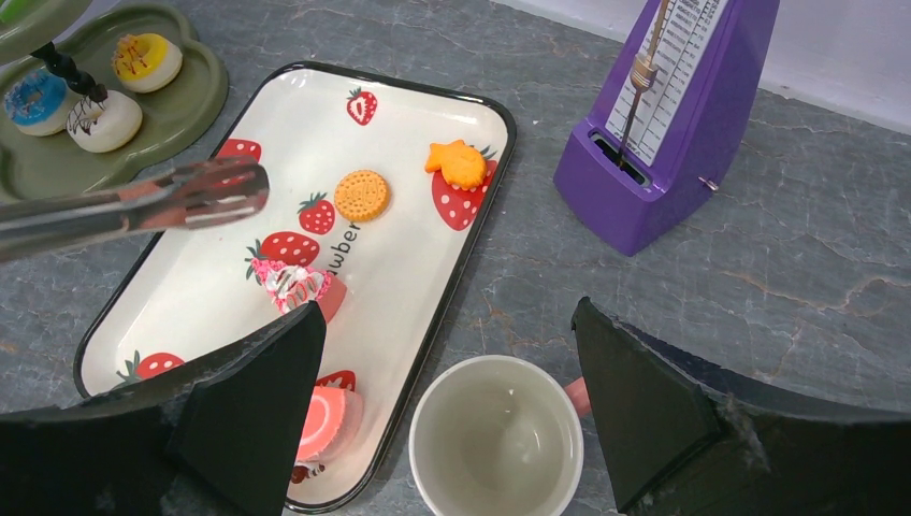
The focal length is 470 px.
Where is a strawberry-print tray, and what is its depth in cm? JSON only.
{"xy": [408, 258], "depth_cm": 37.3}
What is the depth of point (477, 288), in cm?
35.9
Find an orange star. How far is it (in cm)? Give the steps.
Location: (457, 163)
Opposite edges: (446, 182), (468, 145)
Size in pixels = sqrt((468 - 446)^2 + (182 - 145)^2) = 43 px
Real size ≈ 3.6 cm
Distance = focal length * real size / size in pixels = 470 * 3.6 / 43 = 39.3 cm
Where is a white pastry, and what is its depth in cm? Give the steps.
Location: (102, 119)
Opposite edges: (78, 146), (128, 97)
Size in pixels = sqrt((128 - 78)^2 + (146 - 97)^2) = 70 px
Real size ≈ 6.7 cm
Distance = focal length * real size / size in pixels = 470 * 6.7 / 70 = 45.0 cm
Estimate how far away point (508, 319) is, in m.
0.345
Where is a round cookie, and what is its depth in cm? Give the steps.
Location: (361, 195)
Opposite edges: (342, 215), (381, 176)
Size in pixels = sqrt((381 - 342)^2 + (215 - 176)^2) = 55 px
Real size ≈ 4.8 cm
Distance = focal length * real size / size in pixels = 470 * 4.8 / 55 = 41.0 cm
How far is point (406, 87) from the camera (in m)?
0.444
